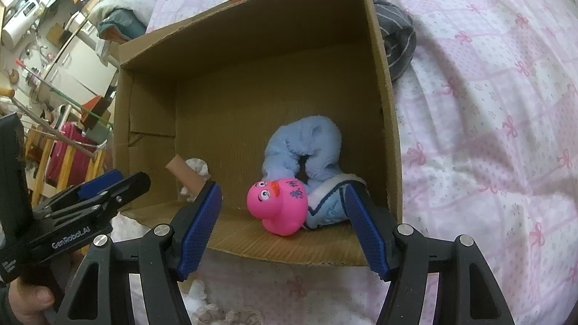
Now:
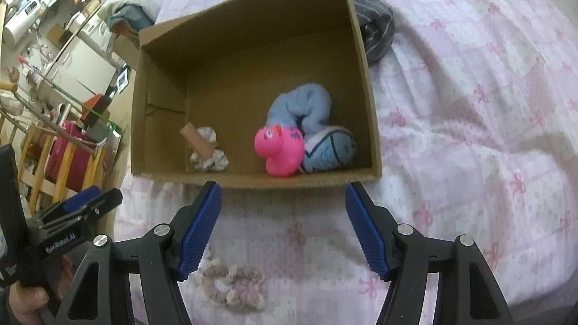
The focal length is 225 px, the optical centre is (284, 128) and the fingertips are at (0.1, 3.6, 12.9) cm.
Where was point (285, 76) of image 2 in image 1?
[288, 99]
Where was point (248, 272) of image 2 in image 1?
[246, 318]
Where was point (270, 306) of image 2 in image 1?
out of view
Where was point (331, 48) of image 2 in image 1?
[342, 68]
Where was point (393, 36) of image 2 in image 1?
[414, 51]
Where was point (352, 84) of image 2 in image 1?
[366, 116]
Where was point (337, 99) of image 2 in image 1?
[349, 134]
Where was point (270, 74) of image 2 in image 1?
[268, 98]
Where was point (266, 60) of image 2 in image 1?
[264, 79]
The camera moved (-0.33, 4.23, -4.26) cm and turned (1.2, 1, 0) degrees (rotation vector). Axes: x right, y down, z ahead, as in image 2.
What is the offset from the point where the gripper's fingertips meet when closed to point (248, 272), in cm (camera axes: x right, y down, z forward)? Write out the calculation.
In image 1: (246, 318)
Lens distortion: too large to triangulate
Estimated depth ≈ 20.5 cm
Right of the camera ≈ -3.9 cm
Down from the camera ≈ 15.6 cm
Offset = (right, down, depth) - fingertips = (-3.9, 15.6, 20.5) - (0.1, 3.6, 12.9) = (-4.0, 12.0, 7.6) cm
Would the fingertips close on that exact spot? no
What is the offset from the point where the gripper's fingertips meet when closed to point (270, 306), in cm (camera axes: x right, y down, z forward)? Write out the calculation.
In image 1: out of view, so can't triangulate
Estimated depth ≈ 17.4 cm
Right of the camera ≈ -1.4 cm
Down from the camera ≈ 18.0 cm
Offset = (right, down, depth) - fingertips = (-1.4, 18.0, 17.4) - (0.1, 3.6, 12.9) = (-1.5, 14.4, 4.5) cm
Would the fingertips close on that exact spot? no
